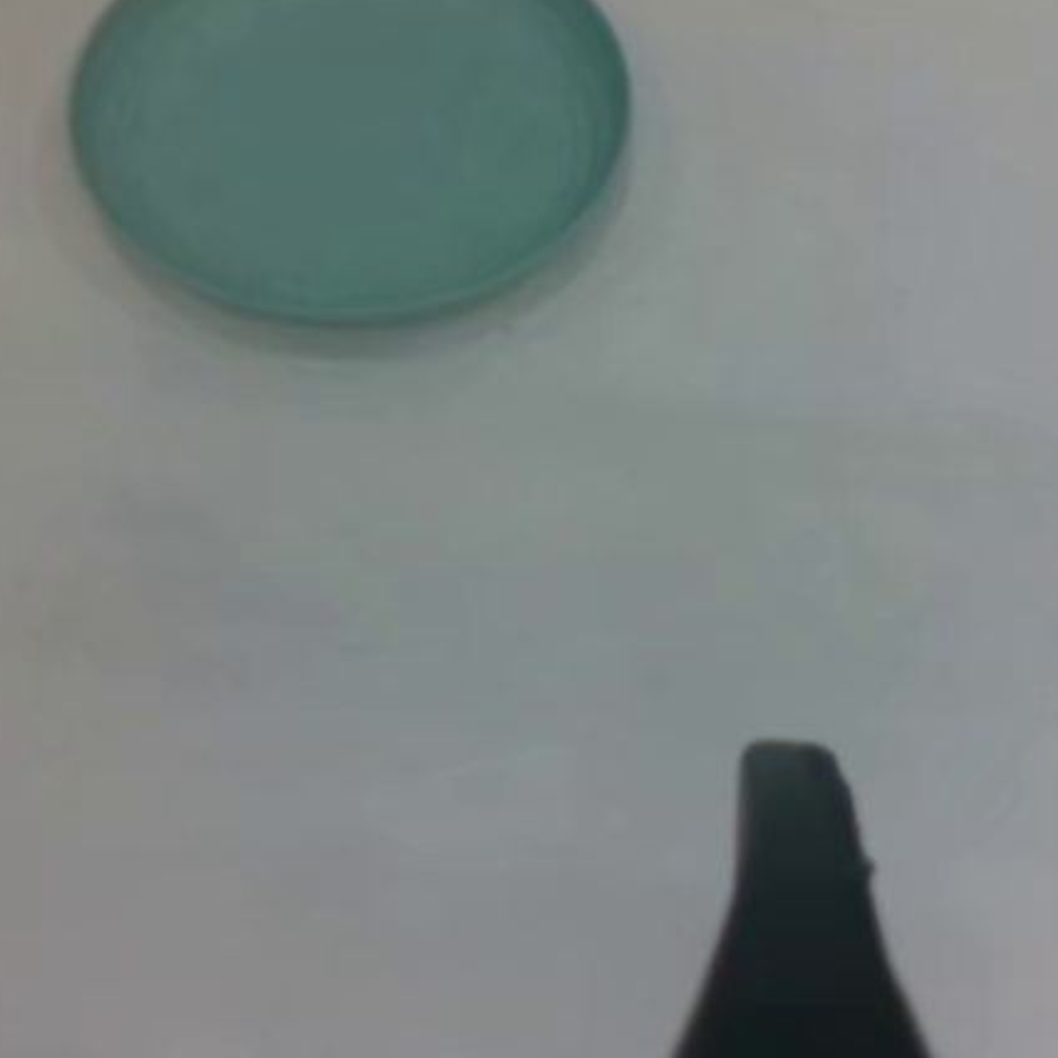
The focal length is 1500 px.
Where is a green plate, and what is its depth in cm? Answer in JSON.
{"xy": [350, 115], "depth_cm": 56.4}
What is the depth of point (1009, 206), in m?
0.55
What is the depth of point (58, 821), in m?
0.43
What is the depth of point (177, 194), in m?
0.54
